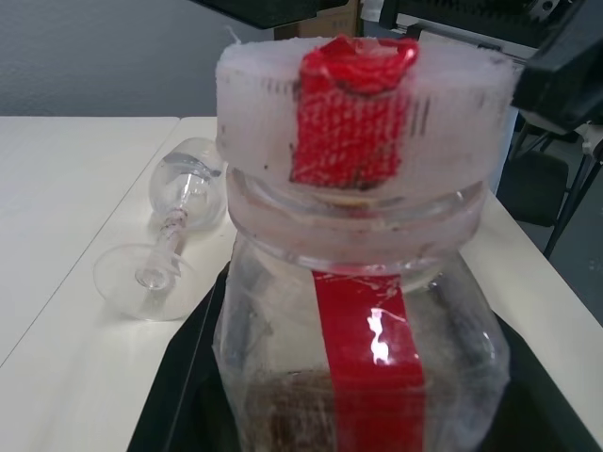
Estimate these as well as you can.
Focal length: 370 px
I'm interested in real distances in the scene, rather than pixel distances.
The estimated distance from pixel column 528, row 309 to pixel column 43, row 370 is fourteen inches.
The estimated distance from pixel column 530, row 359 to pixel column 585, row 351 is ten inches.
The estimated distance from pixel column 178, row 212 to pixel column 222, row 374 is twelve inches.
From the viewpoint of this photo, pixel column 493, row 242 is fourteen inches away.
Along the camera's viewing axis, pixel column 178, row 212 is thirteen inches out.
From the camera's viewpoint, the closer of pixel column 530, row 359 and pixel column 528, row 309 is pixel column 530, row 359.
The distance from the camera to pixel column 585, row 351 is ten inches.
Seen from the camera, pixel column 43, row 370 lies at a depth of nine inches.
